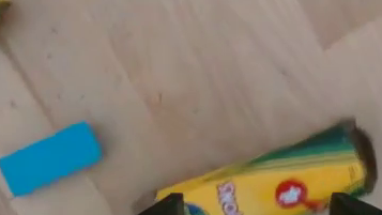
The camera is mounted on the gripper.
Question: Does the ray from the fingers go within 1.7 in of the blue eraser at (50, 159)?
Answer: No

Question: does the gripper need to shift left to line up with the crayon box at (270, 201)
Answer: No

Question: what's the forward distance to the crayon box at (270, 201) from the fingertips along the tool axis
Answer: The crayon box at (270, 201) is 4.7 cm ahead.

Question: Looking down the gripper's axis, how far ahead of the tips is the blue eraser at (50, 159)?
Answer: The blue eraser at (50, 159) is 6.6 cm ahead.

